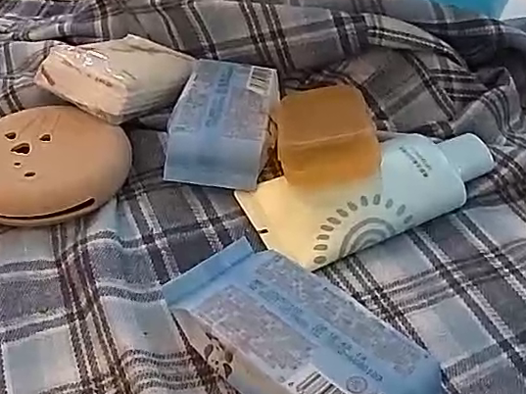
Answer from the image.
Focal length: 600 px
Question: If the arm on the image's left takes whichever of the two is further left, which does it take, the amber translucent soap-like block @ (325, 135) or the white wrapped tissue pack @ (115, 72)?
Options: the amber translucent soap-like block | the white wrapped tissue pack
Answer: the white wrapped tissue pack

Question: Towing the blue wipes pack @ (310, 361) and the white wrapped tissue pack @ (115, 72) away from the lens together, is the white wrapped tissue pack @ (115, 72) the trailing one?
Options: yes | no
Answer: no

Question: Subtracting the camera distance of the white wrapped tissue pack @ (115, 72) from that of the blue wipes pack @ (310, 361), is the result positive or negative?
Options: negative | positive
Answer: negative

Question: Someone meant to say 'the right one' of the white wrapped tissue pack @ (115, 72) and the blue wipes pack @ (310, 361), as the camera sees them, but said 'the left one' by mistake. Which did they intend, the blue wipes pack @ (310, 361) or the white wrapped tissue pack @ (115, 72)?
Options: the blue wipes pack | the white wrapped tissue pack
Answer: the blue wipes pack

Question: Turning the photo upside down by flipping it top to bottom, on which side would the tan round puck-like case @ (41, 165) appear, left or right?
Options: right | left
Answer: left

